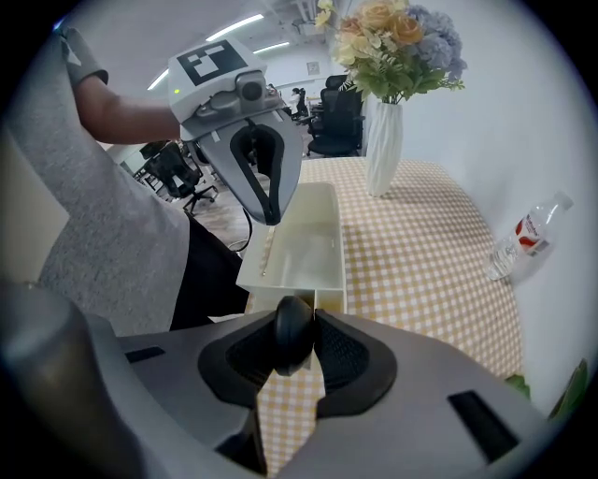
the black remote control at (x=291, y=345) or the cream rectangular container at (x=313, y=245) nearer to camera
Closer: the black remote control
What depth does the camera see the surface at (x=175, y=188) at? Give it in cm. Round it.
Its depth is about 146cm.
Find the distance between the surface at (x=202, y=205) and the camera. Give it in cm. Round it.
The depth is 194cm.
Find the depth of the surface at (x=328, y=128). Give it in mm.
I'd estimate 1405mm.
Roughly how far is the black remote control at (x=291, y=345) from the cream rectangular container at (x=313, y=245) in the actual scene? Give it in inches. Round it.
I'd say 8in.
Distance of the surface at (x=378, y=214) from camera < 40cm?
Yes
